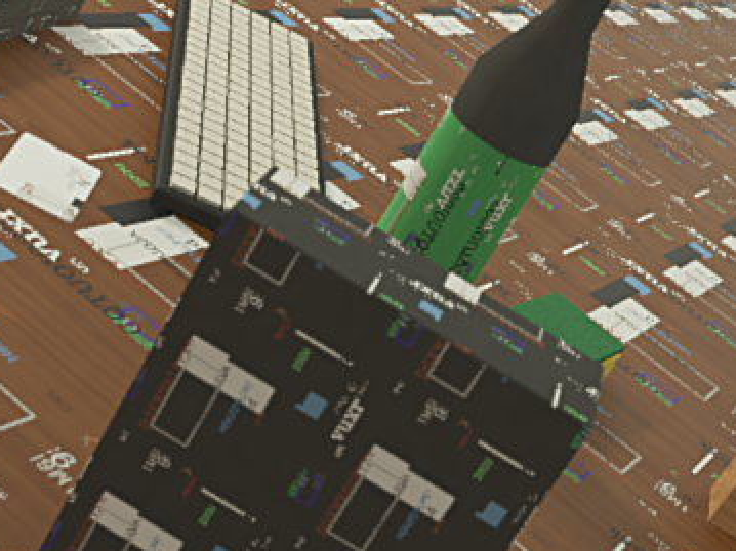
the keyboard seen at (232, 109)/the card seen at (46, 177) closer to camera: card
camera range to the point at (109, 509) (millimeters): 635
3D distance between the point at (253, 396) and the point at (347, 85) (millimeters): 869
true distance the card seen at (46, 177) to the point at (214, 154) (millimeters): 153
distance to the point at (244, 95) minus distance to the point at (253, 396) (millimeters): 637
depth of the point at (240, 529) (millimeters): 626
the point at (199, 511) z-depth (millimeters): 627
